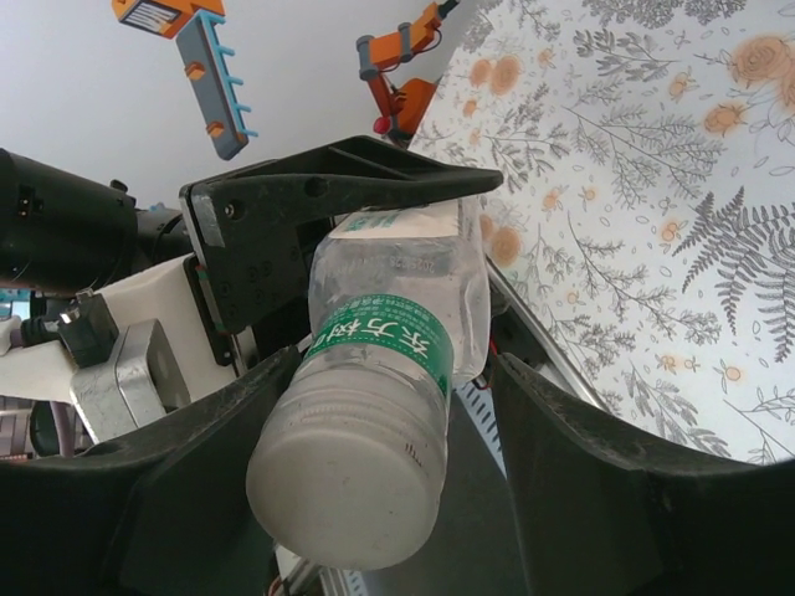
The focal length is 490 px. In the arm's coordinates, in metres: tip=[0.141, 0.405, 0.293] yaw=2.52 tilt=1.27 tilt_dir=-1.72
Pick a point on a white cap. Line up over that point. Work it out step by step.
White cap: at (355, 478)
Where the gripper would land: (462, 360)
Offset right in the image ≈ 0.045 m (measured parallel to the ground, though from here the point appears left of the landing spot)
Offset up in the image ≈ -0.023 m
Image right, in the arm's axes = (cos(yaw), sin(yaw)) = (cos(2.52), sin(2.52)) = (-0.813, 0.582)
Image up, in the arm's axes = (-sin(yaw), cos(yaw)) = (-0.582, -0.813)
Move = offset right × image right + offset up × image up = 0.045 × (-0.813, 0.582) + (-0.023) × (-0.582, -0.813) = (-0.023, 0.045) m
Target = tip + move = (0.141, 0.405) + (-0.023, 0.045) = (0.118, 0.450) m
Distance to move = √((-0.023)² + 0.045²) = 0.051 m
Lined up before the move (within 0.02 m)? 0.051 ≥ 0.02, so no
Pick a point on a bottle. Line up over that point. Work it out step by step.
Bottle: at (398, 267)
Where the gripper would land: (462, 360)
Offset right in the image ≈ -0.002 m
Offset up in the image ≈ 0.029 m
Image right, in the arm's axes = (cos(yaw), sin(yaw)) = (cos(2.52), sin(2.52)) = (-0.813, 0.582)
Image up, in the arm's axes = (-sin(yaw), cos(yaw)) = (-0.582, -0.813)
Move = offset right × image right + offset up × image up = -0.002 × (-0.813, 0.582) + 0.029 × (-0.582, -0.813) = (-0.015, -0.025) m
Target = tip + move = (0.141, 0.405) + (-0.015, -0.025) = (0.126, 0.380) m
Distance to move = √((-0.015)² + (-0.025)²) = 0.029 m
Lined up before the move (within 0.02 m)? 0.029 ≥ 0.02, so no
